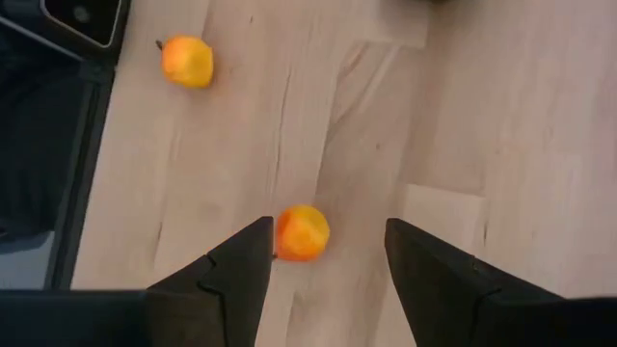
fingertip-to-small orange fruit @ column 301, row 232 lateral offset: left: 0.013 m
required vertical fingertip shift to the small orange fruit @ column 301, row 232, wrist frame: down: 0.026 m
